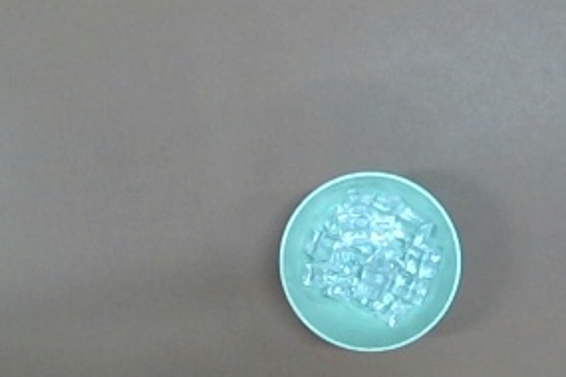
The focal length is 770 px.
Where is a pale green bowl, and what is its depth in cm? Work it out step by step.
Location: (334, 320)
Opposite edges: (281, 261), (459, 261)
Span in the image = 459 - 281 = 178 px
Real span ~ 13.4 cm
Distance from the camera = focal length * real span / span in the image = 770 * 13.4 / 178 = 58.0 cm
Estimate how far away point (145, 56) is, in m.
0.602
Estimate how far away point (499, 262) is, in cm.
61.7
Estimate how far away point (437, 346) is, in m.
0.626
